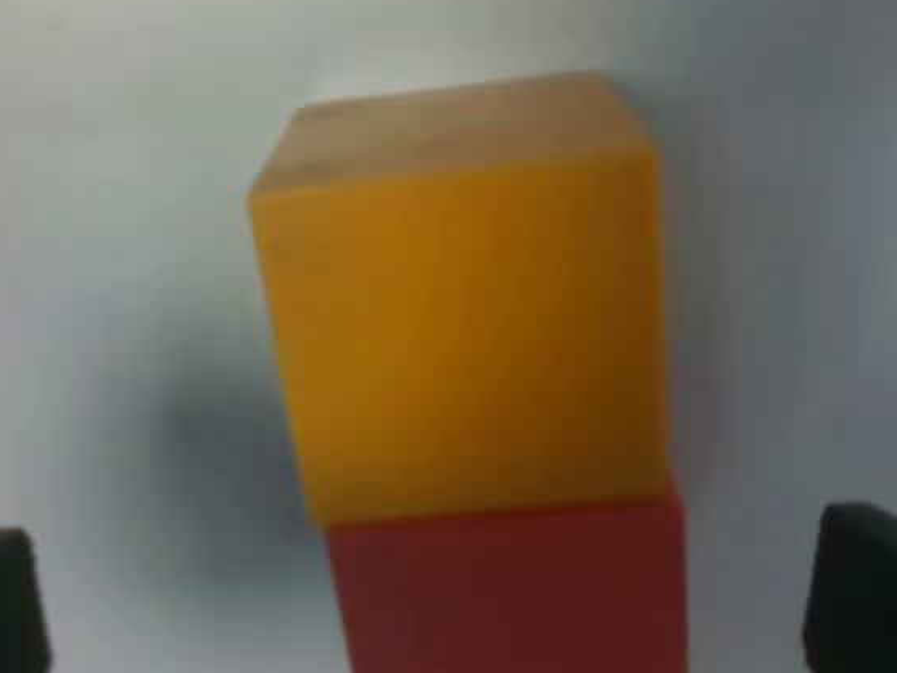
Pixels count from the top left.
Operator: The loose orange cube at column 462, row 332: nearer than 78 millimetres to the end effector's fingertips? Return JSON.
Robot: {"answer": true}
